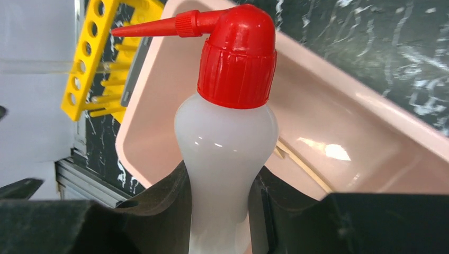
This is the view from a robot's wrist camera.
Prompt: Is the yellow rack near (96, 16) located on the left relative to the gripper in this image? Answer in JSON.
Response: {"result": true}

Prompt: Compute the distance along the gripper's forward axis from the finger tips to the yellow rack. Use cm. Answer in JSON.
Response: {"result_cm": 24.1}

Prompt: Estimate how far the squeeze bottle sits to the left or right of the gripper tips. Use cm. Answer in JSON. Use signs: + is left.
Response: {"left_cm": -0.2}

